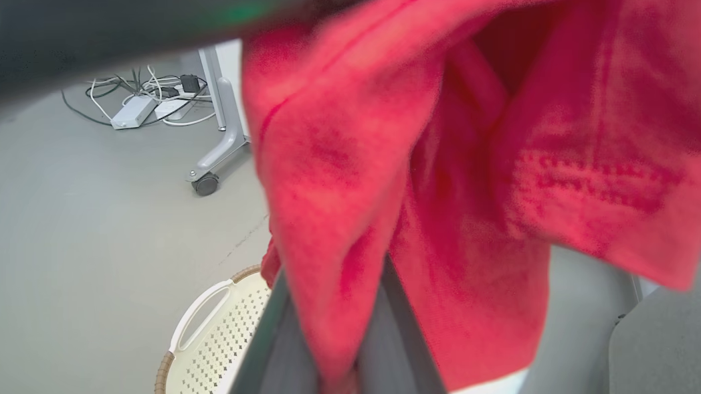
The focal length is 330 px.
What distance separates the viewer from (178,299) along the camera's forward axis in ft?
2.017

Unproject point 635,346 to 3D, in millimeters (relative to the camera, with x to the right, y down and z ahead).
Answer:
(336, 176, 385)

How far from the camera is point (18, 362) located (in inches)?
20.47

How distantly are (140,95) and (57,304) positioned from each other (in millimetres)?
841

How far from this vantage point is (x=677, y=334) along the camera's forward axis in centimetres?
32.8

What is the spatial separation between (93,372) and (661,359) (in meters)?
0.771

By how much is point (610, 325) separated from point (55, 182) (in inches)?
52.55

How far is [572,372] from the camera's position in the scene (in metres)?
0.532

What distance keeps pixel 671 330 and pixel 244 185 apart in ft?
2.697

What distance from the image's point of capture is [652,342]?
1.177 feet

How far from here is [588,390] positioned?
0.511 metres

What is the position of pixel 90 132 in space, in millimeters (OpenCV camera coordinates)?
(-874, -217, 1044)

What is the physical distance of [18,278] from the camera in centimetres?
63.6

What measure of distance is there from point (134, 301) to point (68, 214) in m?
0.359

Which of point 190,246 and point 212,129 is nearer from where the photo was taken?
point 190,246

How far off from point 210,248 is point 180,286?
98 millimetres

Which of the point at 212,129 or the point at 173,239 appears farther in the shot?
the point at 212,129

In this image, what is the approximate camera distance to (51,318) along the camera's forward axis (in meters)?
0.579

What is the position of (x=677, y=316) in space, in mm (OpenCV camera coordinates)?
(344, 126, 339)

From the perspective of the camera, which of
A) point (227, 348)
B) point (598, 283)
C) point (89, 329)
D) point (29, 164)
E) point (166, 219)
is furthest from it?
point (29, 164)

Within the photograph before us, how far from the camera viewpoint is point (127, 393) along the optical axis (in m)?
0.497

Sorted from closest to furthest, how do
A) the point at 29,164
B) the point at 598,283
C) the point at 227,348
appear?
the point at 227,348
the point at 598,283
the point at 29,164

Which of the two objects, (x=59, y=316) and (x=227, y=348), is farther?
(x=59, y=316)
